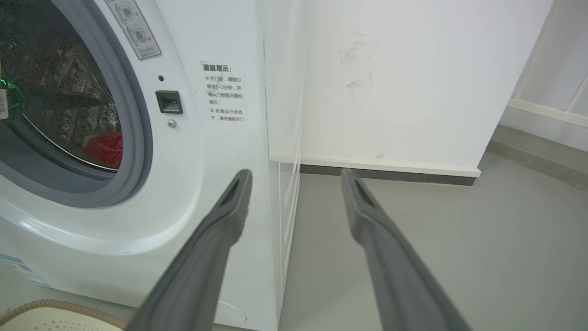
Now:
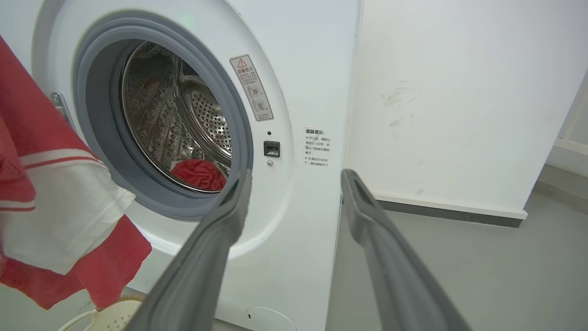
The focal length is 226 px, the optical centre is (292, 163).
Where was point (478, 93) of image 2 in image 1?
[437, 47]
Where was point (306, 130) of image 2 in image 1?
[203, 67]
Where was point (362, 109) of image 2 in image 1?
[318, 68]
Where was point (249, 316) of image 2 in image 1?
hidden
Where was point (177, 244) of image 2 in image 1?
[90, 237]
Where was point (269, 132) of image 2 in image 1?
[160, 77]
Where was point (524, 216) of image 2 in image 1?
[478, 174]
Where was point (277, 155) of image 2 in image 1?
[179, 111]
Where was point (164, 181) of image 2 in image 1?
[66, 161]
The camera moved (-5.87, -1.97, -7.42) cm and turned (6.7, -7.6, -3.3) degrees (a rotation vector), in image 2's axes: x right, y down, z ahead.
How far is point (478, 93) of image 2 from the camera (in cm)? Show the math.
In image 1: (437, 47)
Lens distortion: too large to triangulate
Depth ≈ 70.0 cm
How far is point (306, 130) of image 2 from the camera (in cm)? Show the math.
In image 1: (203, 67)
Lens distortion: small
Corrected for the turn = (203, 67) rotated by (-6.7, 7.6, 3.3) degrees = (243, 96)
Shift in x = 243 − 306 = -63 px
Pixels from centre = 243 − 292 = -49 px
Depth = (focal length × move right − pixels from centre × move ahead) ÷ shift = (226 × (-5.87) − (-49) × (-7.42)) ÷ (-63) = (-1326.62 − 363.58) ÷ (-63) = -1690.2 ÷ (-63) = 26.8 cm
